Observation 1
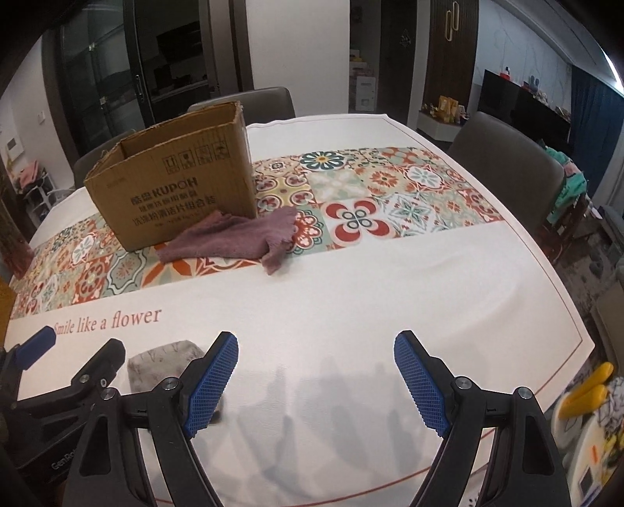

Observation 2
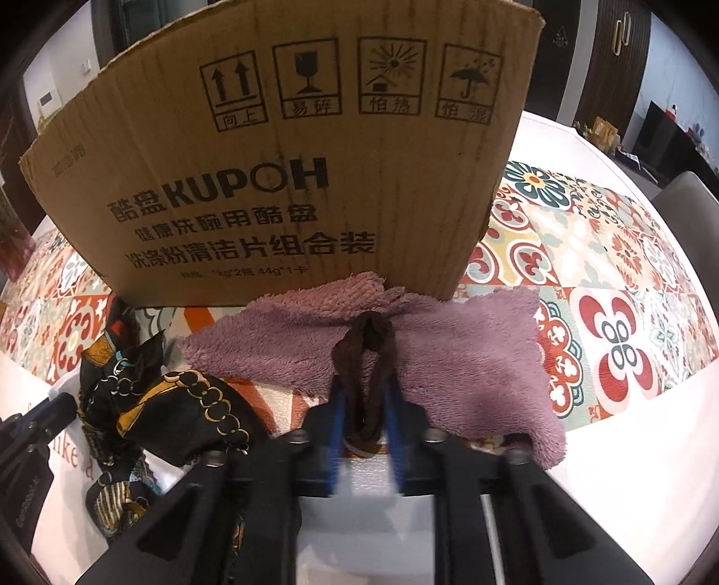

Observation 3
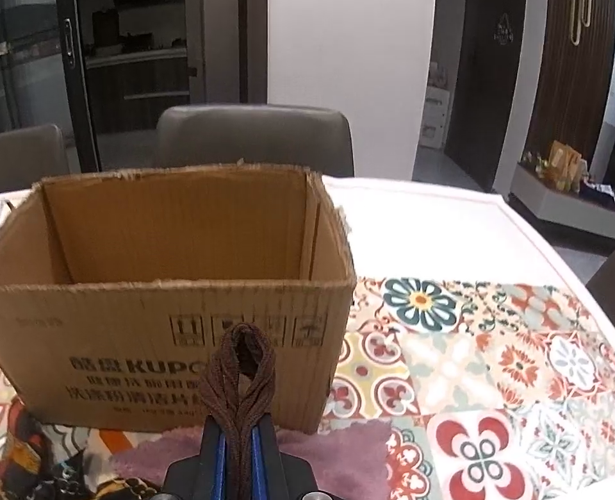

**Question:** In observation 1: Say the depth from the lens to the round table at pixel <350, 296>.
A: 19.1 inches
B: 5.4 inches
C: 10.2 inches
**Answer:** C: 10.2 inches

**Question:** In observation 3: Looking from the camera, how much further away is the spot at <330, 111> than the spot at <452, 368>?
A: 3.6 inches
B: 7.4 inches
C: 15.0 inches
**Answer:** C: 15.0 inches

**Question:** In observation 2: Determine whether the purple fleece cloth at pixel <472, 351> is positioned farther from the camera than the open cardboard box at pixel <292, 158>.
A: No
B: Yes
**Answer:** B: Yes

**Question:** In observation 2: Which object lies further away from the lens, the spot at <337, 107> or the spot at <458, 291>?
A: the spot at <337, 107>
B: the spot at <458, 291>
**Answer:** B: the spot at <458, 291>

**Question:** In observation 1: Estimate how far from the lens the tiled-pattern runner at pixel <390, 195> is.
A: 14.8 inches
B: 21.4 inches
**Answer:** A: 14.8 inches

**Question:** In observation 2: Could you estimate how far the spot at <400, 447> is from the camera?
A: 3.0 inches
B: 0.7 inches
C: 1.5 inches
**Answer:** A: 3.0 inches

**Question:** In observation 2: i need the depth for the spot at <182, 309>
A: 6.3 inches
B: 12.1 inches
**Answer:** A: 6.3 inches

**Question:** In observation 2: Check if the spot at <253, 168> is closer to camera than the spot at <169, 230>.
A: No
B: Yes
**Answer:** B: Yes

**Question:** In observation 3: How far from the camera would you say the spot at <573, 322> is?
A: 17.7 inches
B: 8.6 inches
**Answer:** A: 17.7 inches

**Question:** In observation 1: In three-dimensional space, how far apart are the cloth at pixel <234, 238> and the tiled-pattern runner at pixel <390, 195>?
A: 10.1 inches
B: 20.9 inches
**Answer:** A: 10.1 inches

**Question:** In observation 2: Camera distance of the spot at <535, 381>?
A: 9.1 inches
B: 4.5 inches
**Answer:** B: 4.5 inches

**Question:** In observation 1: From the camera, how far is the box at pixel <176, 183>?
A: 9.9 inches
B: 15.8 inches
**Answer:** A: 9.9 inches

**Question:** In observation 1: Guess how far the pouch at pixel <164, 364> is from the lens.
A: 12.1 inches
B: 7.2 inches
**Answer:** B: 7.2 inches

